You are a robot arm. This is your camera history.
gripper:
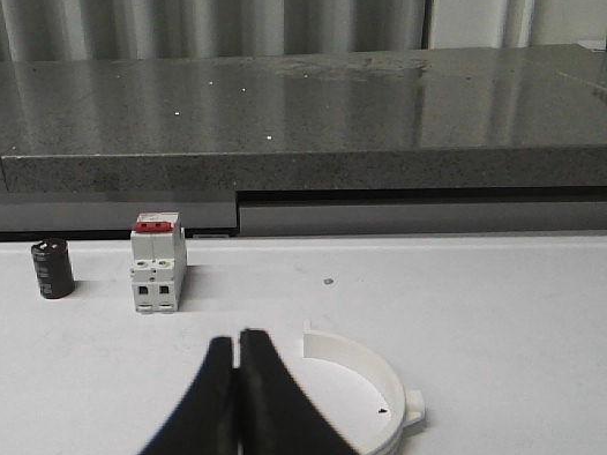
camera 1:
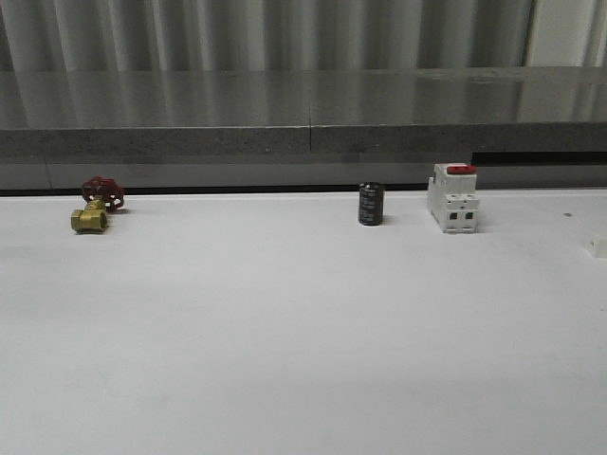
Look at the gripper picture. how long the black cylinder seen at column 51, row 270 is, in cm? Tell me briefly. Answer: I'd guess 5.3 centimetres.
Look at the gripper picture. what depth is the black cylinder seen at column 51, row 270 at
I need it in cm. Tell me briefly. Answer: Around 49.2 centimetres.
